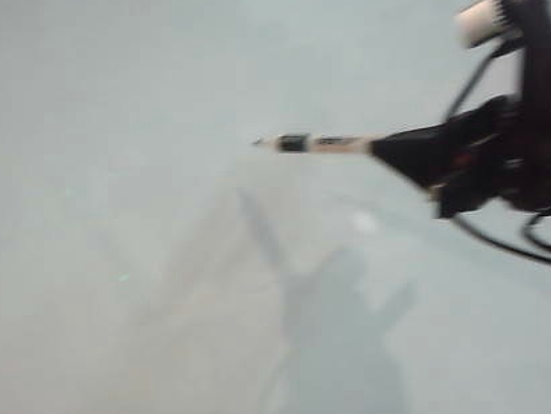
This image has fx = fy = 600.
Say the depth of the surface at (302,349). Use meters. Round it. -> Approximately 0.62 m.
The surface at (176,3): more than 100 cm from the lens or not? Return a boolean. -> False
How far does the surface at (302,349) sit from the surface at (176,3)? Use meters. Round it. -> The distance is about 0.35 m.
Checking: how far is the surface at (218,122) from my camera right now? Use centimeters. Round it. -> Its depth is about 55 cm.
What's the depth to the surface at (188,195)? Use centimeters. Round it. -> Somewhere near 56 cm.
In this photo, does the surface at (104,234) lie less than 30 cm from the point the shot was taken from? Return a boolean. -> False
